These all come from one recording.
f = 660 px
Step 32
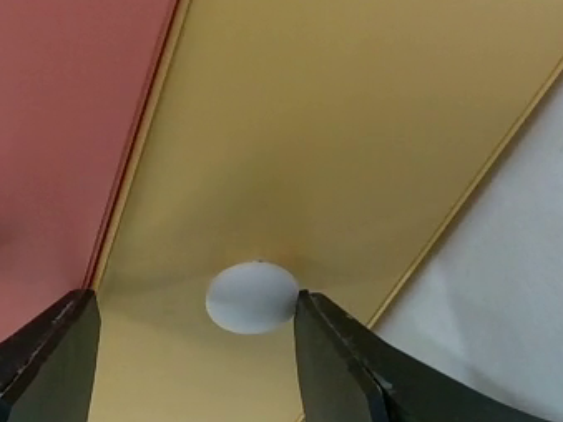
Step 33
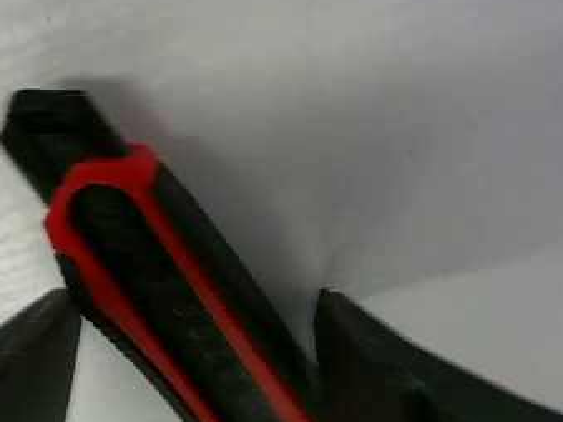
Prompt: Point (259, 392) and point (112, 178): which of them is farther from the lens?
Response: Probably point (259, 392).

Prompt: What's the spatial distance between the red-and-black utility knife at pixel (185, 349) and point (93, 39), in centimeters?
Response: My estimate is 6.5 cm.

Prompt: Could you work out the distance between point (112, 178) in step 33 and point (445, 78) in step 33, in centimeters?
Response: About 6.7 cm, straight-line.

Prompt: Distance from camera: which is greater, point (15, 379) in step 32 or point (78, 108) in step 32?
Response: Point (78, 108) in step 32 is the more distant one.

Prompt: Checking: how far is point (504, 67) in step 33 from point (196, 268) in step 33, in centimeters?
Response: Roughly 7.1 cm in a straight line.

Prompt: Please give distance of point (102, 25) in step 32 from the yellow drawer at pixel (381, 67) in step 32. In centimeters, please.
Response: Just about 4.7 cm.

